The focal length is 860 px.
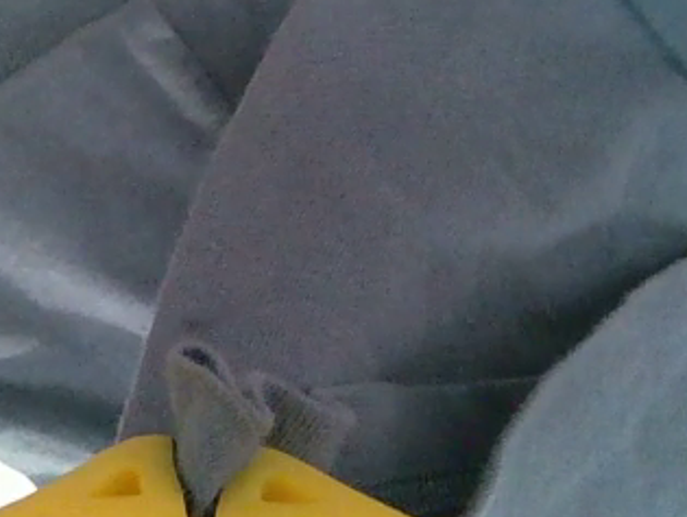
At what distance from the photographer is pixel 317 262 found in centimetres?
14.9

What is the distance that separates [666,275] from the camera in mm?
185

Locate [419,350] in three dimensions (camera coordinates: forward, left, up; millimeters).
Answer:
(163, -13, -16)

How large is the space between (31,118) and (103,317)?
0.133ft

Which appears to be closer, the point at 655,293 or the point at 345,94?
the point at 345,94

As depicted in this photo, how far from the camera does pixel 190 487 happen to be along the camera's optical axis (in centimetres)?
8.2

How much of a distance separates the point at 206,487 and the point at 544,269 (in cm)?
11.1

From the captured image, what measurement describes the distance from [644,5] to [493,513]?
10.9 centimetres

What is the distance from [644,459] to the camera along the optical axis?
0.609 ft

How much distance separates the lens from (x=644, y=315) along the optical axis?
181 mm

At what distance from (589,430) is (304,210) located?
0.07 meters

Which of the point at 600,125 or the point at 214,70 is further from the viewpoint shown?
the point at 600,125

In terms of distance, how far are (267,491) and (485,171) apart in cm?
10.2

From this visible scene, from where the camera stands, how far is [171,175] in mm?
162

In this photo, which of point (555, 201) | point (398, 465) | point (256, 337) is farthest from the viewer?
point (555, 201)

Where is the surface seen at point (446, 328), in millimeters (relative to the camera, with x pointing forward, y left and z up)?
(167, -18, -13)

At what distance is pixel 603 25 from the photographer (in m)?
0.19

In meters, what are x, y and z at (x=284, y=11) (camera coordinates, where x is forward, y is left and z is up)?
(0.165, 0.011, 0.048)

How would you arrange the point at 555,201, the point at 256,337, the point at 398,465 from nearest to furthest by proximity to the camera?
the point at 256,337
the point at 398,465
the point at 555,201

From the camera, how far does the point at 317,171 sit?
152mm

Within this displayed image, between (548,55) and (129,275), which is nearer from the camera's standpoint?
(129,275)

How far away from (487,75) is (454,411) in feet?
0.21

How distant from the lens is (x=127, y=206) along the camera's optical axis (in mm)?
159
